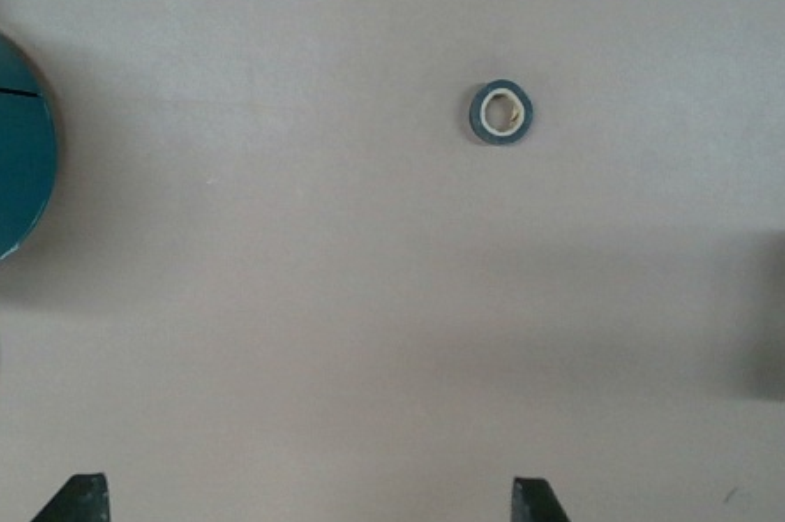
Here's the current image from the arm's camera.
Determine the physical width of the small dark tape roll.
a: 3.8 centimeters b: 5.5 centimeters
b
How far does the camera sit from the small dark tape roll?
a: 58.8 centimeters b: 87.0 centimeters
a
